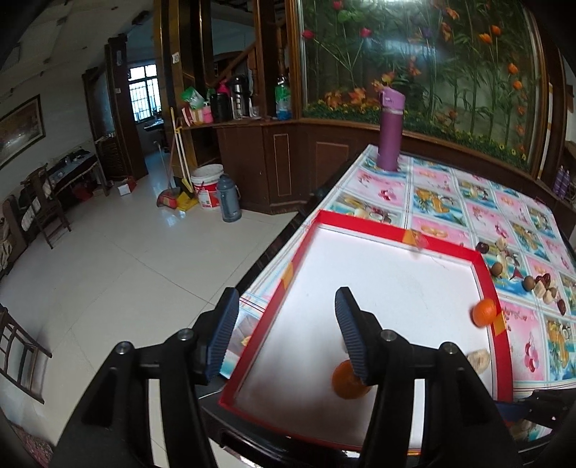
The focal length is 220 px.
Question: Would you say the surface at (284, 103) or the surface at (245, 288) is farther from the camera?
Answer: the surface at (284, 103)

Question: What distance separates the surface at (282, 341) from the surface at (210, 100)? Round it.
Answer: 168 cm

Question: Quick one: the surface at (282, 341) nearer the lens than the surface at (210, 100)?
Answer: yes

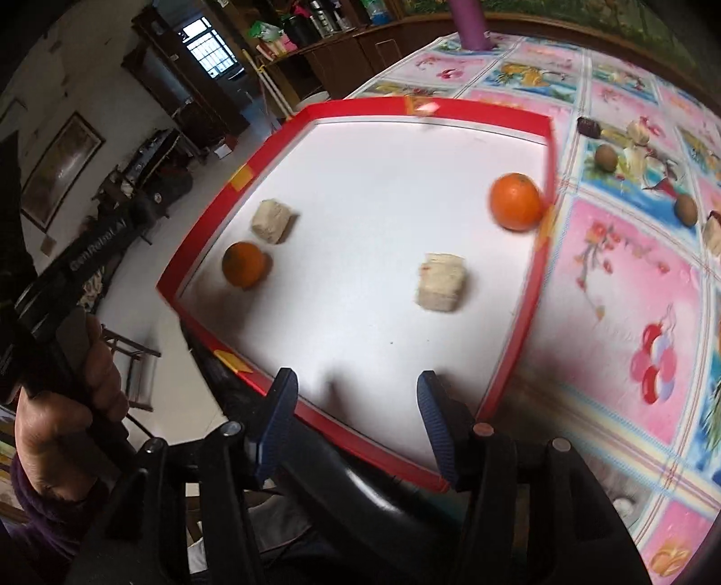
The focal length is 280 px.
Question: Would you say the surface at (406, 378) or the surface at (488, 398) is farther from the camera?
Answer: the surface at (406, 378)

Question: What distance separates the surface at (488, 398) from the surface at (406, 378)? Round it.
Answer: 4 cm

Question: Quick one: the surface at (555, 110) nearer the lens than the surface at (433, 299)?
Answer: no

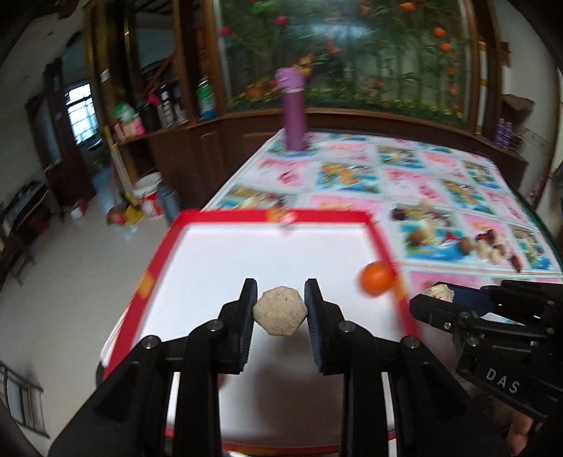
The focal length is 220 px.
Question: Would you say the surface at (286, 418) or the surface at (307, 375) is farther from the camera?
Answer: the surface at (307, 375)

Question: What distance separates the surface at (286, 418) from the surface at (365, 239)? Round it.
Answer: 22 cm

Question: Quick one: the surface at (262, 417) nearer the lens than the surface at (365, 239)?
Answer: yes

